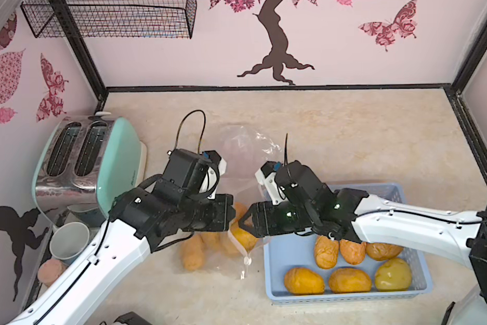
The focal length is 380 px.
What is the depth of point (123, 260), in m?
0.478
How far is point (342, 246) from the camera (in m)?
0.863
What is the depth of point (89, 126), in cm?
89.8
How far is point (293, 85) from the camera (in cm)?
126.4
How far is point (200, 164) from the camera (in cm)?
59.8
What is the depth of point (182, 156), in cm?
58.3
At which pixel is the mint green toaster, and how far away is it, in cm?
(83, 158), 85.0 cm
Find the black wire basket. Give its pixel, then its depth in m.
(153, 5), 0.802 m
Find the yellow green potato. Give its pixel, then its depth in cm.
(394, 272), 82.2 cm
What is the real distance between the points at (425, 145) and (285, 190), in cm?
62.4
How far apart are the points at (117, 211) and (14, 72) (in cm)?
54.8
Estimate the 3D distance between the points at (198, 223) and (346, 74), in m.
0.801
